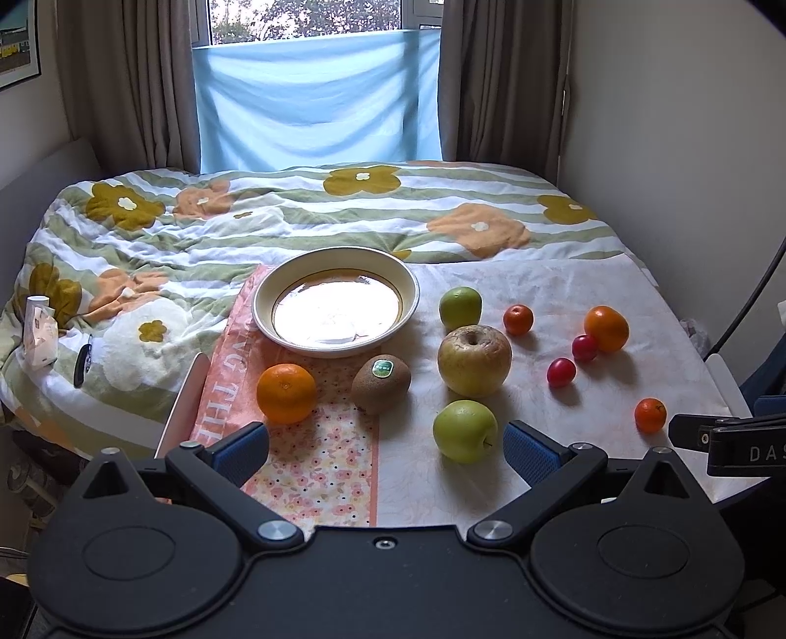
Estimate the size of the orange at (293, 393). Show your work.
Actual size ≈ 5.7 cm
Opposite edges: (256, 393), (317, 393)
Size in pixels = 317 - 256 = 61 px
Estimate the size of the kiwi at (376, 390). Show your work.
Actual size ≈ 5.9 cm
Opposite edges: (363, 409), (399, 358)
Size in pixels = √((399 - 363)² + (409 - 358)²) = 62 px
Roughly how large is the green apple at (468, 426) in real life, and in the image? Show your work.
Actual size ≈ 5.4 cm
Opposite edges: (442, 453), (488, 408)
Size in pixels = √((488 - 442)² + (453 - 408)²) = 64 px
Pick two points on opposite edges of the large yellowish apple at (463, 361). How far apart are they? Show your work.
Actual size ≈ 7.0 cm
Opposite edges: (437, 361), (511, 361)
Size in pixels = 511 - 437 = 74 px
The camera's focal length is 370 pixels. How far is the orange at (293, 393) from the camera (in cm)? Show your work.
Depth = focal length × actual size / size in pixels = 370 × 5.7 / 61 = 34.6 cm
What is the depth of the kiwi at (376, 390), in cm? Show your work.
Depth = focal length × actual size / size in pixels = 370 × 5.9 / 62 = 35.2 cm
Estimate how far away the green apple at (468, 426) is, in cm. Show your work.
Depth = focal length × actual size / size in pixels = 370 × 5.4 / 64 = 31.2 cm
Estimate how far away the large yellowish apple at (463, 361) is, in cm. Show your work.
Depth = focal length × actual size / size in pixels = 370 × 7.0 / 74 = 35.0 cm
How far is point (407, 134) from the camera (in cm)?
152.6
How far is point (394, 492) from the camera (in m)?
0.293
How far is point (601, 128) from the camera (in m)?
1.049
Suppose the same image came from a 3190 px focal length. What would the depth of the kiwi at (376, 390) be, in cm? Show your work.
Depth = focal length × actual size / size in pixels = 3190 × 5.9 / 62 = 303.6 cm
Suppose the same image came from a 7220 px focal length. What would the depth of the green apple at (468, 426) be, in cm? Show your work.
Depth = focal length × actual size / size in pixels = 7220 × 5.4 / 64 = 609.2 cm
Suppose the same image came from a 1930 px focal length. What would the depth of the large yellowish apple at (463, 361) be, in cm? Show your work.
Depth = focal length × actual size / size in pixels = 1930 × 7.0 / 74 = 182.6 cm
